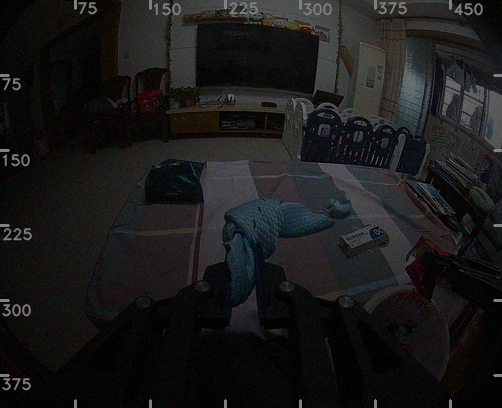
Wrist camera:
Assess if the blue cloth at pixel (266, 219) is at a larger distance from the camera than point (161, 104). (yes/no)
No.
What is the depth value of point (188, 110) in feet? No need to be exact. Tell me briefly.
Point (188, 110) has a depth from the camera of 7 feet.
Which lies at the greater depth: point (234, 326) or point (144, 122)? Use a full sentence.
Of point (234, 326) and point (144, 122), the one with the larger depth is point (144, 122).
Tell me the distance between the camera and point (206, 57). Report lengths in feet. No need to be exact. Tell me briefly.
The camera's distance to point (206, 57) comes out to 7 feet.
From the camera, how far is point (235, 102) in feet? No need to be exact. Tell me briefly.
The range from the camera to point (235, 102) is 8 feet.
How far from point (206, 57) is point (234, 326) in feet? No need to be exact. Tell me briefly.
The distance separating point (234, 326) and point (206, 57) is roughly 9 feet.
